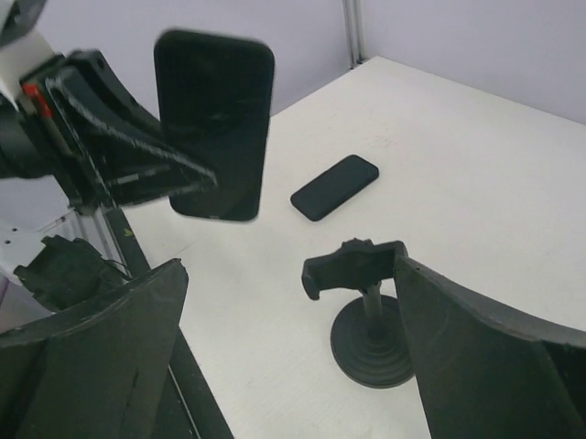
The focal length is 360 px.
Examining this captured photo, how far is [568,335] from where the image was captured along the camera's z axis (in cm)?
7.1

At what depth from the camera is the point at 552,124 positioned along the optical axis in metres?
0.593

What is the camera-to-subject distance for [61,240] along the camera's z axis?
0.454 meters

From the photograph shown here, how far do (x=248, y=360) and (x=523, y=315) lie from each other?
41.0 centimetres

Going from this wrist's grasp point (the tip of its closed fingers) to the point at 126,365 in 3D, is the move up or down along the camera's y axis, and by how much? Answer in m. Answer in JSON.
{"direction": "down", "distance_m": 0.020}

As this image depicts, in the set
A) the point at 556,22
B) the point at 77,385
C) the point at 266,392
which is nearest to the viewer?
the point at 77,385

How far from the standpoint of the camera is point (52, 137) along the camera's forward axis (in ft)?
0.749

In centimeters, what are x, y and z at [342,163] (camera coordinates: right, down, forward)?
(8.7, -10.9, 63.7)

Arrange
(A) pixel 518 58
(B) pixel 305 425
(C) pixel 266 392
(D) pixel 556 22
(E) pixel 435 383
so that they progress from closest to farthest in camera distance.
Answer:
(E) pixel 435 383 < (B) pixel 305 425 < (C) pixel 266 392 < (D) pixel 556 22 < (A) pixel 518 58

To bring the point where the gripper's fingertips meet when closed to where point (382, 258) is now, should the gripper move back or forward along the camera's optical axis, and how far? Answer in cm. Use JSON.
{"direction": "forward", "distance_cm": 10.6}

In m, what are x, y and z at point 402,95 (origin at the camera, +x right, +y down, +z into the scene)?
(0.228, -0.271, 0.748)

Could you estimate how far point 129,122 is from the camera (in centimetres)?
25.4

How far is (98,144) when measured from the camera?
24.2 cm

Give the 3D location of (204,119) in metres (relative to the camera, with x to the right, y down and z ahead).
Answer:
(-0.062, -0.073, 0.246)

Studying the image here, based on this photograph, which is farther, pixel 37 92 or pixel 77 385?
pixel 37 92

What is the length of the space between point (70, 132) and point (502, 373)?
0.835 feet

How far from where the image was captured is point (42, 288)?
1.384ft

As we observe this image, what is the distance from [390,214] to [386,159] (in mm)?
130

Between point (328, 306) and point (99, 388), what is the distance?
1.340ft

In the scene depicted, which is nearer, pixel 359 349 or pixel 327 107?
pixel 359 349

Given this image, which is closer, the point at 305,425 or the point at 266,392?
the point at 305,425

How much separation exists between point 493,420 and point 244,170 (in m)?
0.230

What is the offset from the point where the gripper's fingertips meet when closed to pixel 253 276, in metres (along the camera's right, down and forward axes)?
(-0.060, 0.061, 0.385)

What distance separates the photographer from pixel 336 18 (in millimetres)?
850

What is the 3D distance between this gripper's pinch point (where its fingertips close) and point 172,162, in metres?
0.153

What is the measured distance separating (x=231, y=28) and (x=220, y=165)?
22.98 inches

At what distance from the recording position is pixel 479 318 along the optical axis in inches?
3.30
